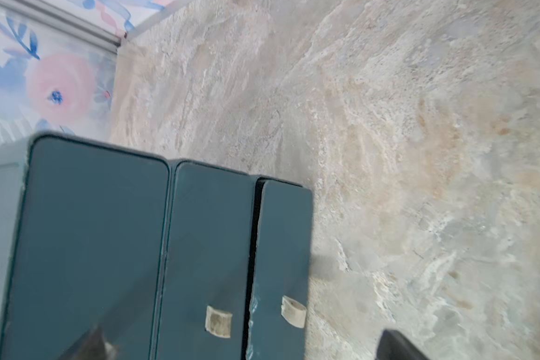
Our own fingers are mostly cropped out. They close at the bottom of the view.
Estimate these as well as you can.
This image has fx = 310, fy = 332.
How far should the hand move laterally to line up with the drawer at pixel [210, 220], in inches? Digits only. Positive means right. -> -1.1
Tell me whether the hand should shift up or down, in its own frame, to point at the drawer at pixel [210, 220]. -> down
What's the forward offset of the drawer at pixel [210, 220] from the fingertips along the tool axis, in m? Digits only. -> 0.111
